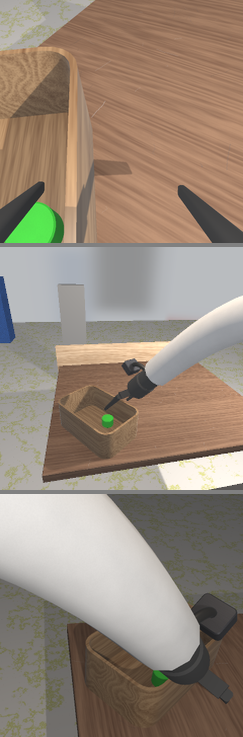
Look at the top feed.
I'd like the distance from the camera to the bin at x=6, y=147. Roughly is fine. Tell me briefly. -> The camera is separated from the bin at x=6, y=147 by 22 cm.
I'd like the distance from the camera to the point at x=20, y=103. Roughly is fine. Tell me briefly. -> The camera is separated from the point at x=20, y=103 by 22 cm.
I'd like the distance from the camera to the cylinder at x=36, y=234. Roughly is fine. Tell me briefly. -> The camera is separated from the cylinder at x=36, y=234 by 15 cm.
I'd like the distance from the camera to the point at x=104, y=34. Roughly is fine. Tell me briefly. -> The camera is separated from the point at x=104, y=34 by 34 cm.
